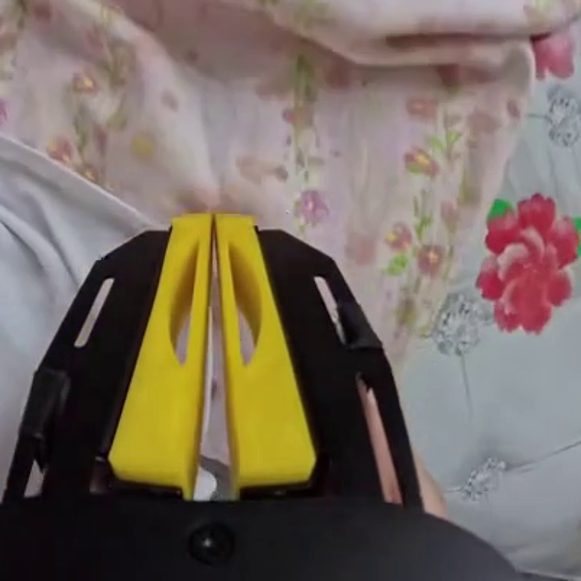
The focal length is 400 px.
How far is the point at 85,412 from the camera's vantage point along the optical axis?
64 millimetres

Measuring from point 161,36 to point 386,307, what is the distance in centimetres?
17.5

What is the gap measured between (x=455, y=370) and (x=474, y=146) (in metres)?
0.12

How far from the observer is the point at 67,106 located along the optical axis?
0.17 m

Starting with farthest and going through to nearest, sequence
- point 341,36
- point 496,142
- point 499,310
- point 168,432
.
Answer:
point 499,310, point 496,142, point 341,36, point 168,432

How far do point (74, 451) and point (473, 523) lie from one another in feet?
1.00

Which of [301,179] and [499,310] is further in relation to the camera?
[499,310]

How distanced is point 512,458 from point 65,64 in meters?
0.36

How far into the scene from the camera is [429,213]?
0.20 meters

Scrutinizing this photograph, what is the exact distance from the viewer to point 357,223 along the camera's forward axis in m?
0.19

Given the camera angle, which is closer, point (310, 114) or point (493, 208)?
point (310, 114)

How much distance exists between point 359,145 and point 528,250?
0.12 m

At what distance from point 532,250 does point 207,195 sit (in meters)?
0.19

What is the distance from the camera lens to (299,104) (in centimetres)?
17.8

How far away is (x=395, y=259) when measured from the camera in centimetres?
20.0

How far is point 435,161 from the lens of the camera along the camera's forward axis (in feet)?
0.63

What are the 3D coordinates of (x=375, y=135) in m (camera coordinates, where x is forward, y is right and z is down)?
(0.187, 0.043, -0.073)

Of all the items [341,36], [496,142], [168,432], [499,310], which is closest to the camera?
[168,432]

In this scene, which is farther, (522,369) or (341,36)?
(522,369)

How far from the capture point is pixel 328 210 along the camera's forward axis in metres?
0.19

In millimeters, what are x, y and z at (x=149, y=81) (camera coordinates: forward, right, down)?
(157, -61, -93)

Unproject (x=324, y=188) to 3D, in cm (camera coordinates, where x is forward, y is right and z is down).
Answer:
(18.8, 1.7, -4.7)

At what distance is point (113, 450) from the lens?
2.41 inches
